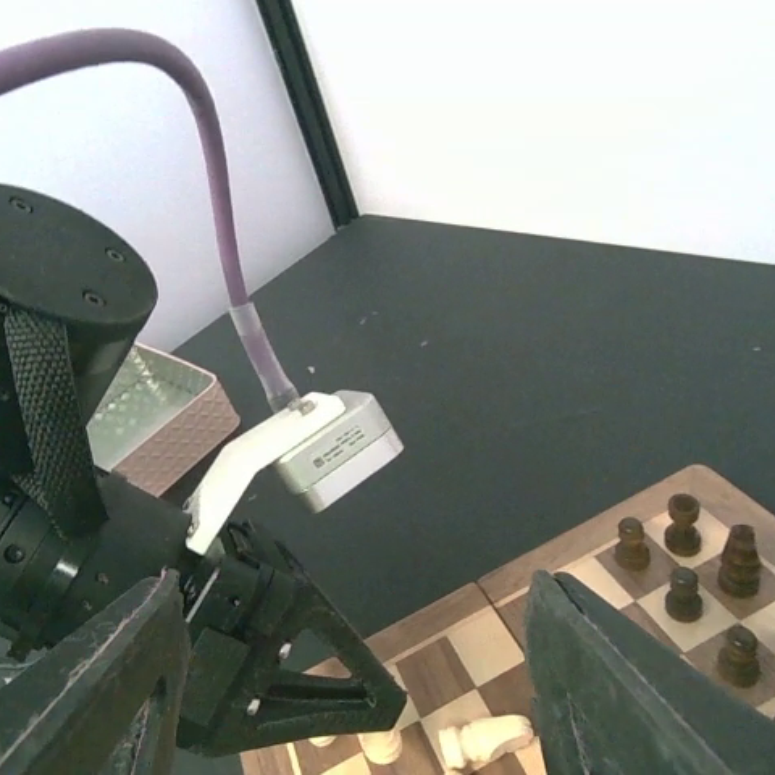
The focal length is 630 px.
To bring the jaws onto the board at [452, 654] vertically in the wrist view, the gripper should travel 17.9 cm down.
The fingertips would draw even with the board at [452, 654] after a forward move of 14.9 cm.
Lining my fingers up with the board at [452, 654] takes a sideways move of 5.1 cm right.
